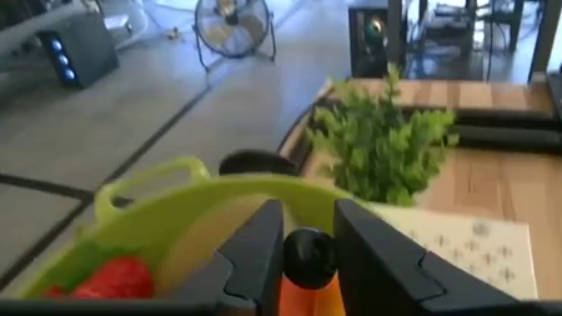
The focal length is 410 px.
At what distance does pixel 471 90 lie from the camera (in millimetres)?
621

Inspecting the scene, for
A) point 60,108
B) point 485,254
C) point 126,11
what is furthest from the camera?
point 126,11

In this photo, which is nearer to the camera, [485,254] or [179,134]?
[485,254]

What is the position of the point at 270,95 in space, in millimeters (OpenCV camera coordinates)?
(-68, -392, 2535)

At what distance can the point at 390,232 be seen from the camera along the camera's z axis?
85mm

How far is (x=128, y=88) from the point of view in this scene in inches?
117.78

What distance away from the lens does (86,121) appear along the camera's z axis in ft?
8.590

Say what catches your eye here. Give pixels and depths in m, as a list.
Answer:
- small dark round fruit [309,259]: 0.100 m

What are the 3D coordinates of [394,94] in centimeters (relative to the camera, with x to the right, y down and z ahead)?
(9.8, -5.5, 35.2)

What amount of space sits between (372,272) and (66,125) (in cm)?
293.4

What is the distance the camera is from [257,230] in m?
0.084

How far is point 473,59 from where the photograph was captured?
92.28 inches

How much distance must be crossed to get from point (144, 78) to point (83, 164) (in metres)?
1.090

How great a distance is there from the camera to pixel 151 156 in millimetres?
2162

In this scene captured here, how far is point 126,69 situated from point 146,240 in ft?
11.266

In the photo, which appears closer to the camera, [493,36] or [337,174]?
[337,174]

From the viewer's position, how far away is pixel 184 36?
12.347ft

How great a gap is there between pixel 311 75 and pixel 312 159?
2.232 m
